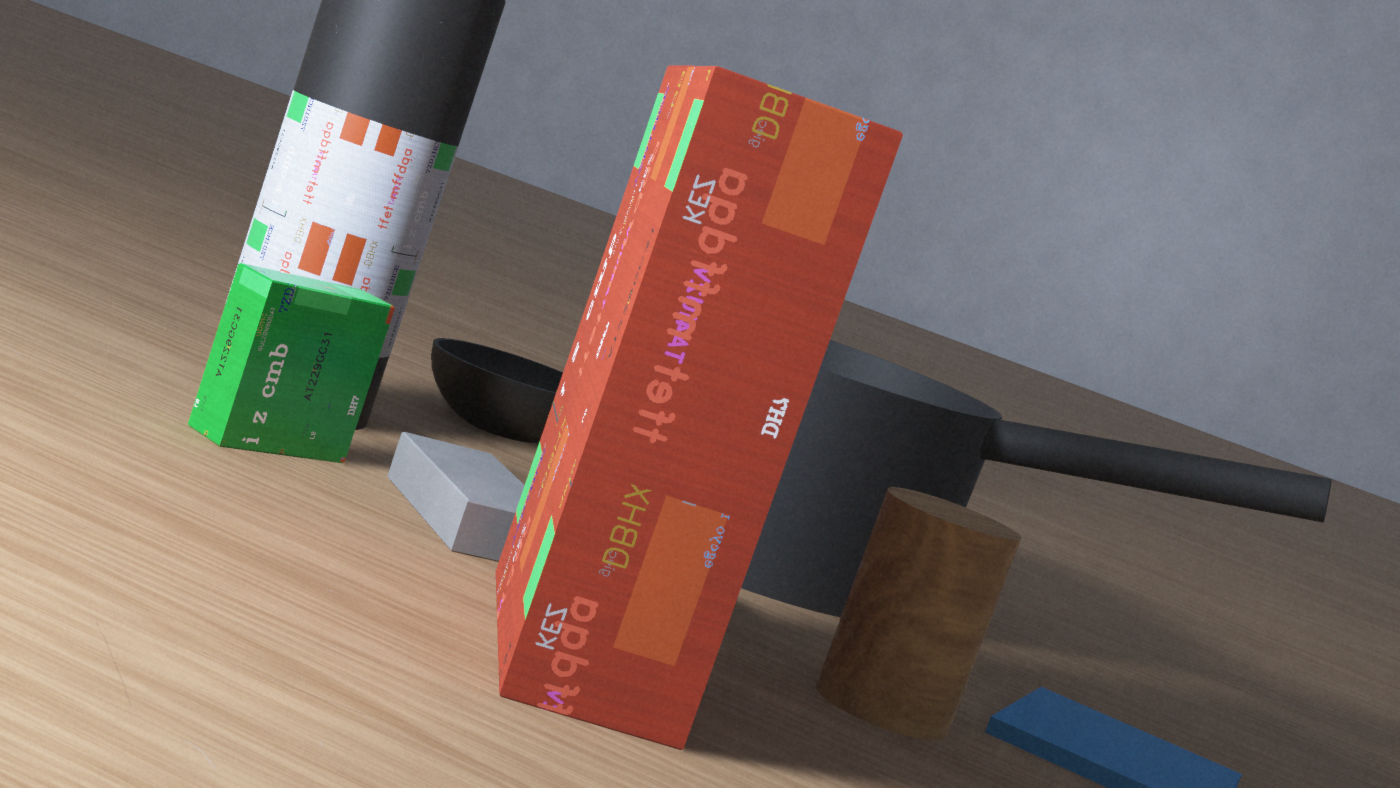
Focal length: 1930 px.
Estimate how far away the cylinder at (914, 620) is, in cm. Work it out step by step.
Actual span ≈ 9.7 cm
Edges: (876, 725), (957, 504)
Span in pixels = sqrt((957 - 876)^2 + (725 - 504)^2) = 235 px
Distance from the camera = focal length * actual span / span in pixels = 1930 * 9.7 / 235 = 79.7 cm
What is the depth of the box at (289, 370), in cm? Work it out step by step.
Actual span ≈ 8.2 cm
Edges: (264, 452), (318, 280)
Span in pixels = sqrt((318 - 264)^2 + (452 - 280)^2) = 180 px
Distance from the camera = focal length * actual span / span in pixels = 1930 * 8.2 / 180 = 87.9 cm
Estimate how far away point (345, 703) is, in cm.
59.7
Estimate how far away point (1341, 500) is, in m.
3.020
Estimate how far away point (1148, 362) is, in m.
3.586
